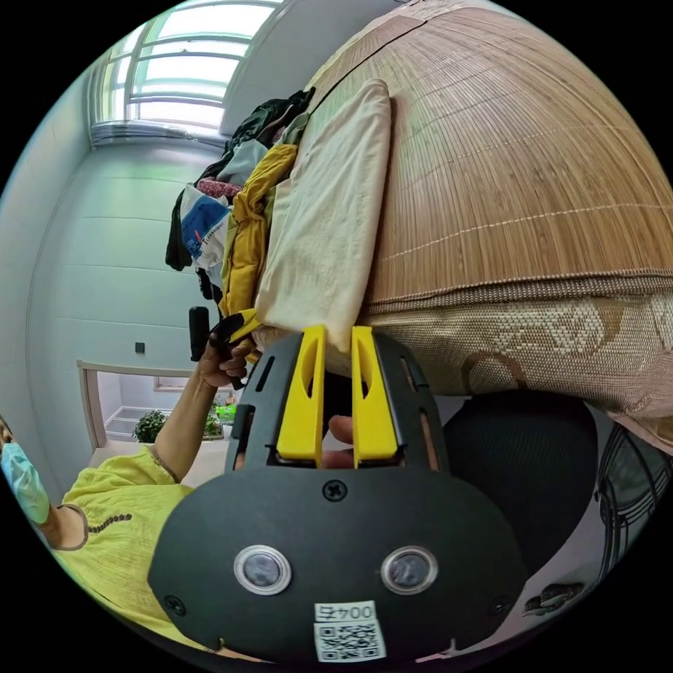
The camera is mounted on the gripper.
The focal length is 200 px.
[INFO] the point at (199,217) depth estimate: 679 millimetres
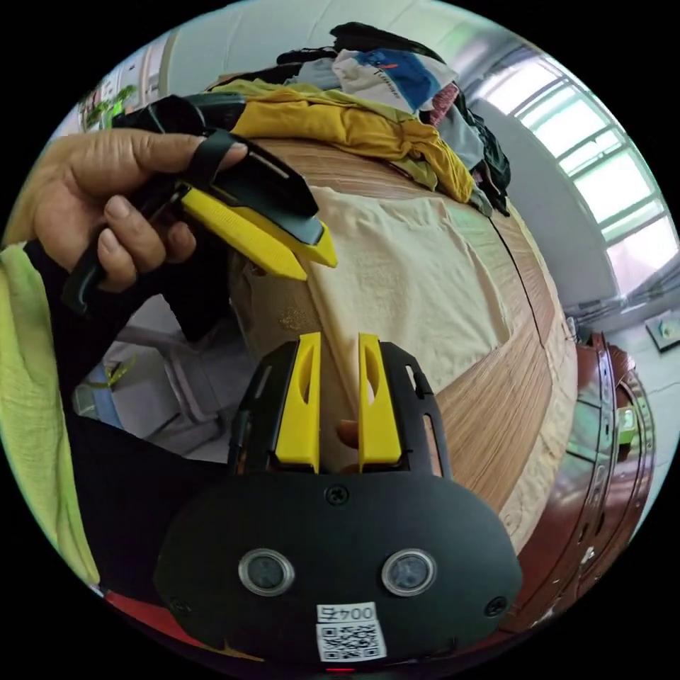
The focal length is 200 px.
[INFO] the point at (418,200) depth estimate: 325 millimetres
